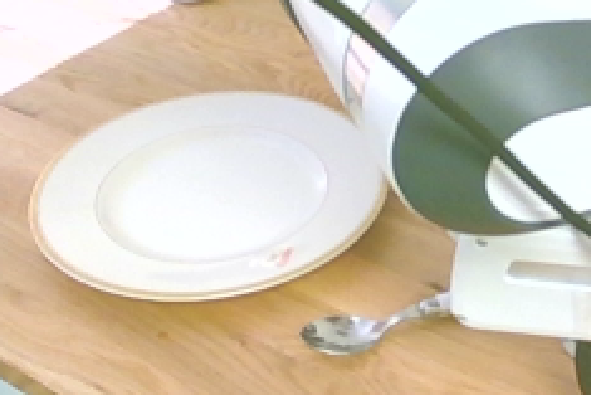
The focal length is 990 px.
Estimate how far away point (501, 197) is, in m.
0.32
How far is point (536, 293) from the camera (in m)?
0.47
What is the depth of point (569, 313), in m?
0.47
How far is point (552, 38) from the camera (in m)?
0.29
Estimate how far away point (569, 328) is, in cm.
47.8
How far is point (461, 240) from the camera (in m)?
0.45
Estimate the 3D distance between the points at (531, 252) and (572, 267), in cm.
2.1
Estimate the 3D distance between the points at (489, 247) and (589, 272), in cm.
4.8
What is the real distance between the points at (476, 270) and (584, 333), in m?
0.06
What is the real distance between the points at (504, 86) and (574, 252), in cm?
16.5
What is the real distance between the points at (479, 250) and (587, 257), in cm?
4.9
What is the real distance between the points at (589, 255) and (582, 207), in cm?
11.8
